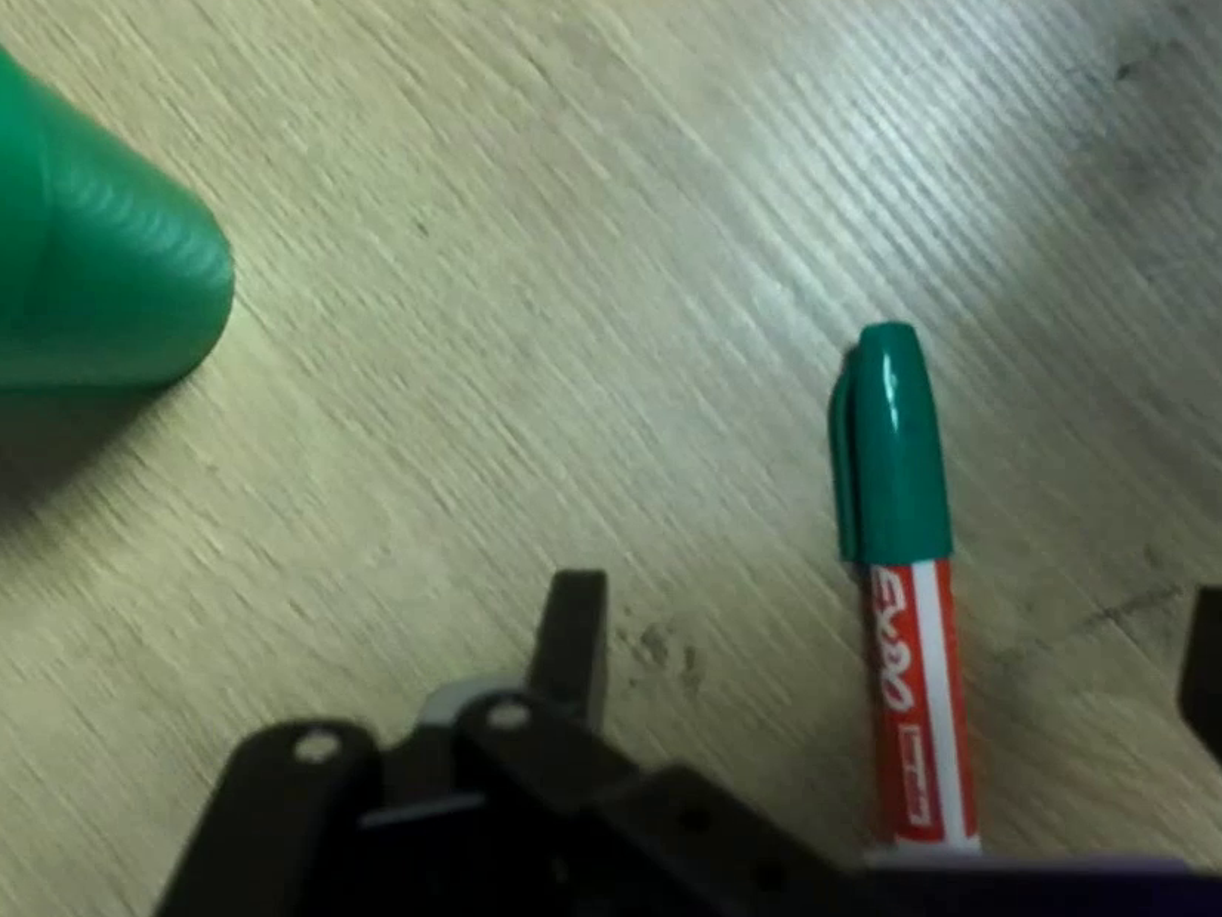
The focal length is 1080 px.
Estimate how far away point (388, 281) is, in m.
0.252
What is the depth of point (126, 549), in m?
0.255
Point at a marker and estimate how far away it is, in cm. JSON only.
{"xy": [882, 422], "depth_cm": 23.0}
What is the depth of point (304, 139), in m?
0.253
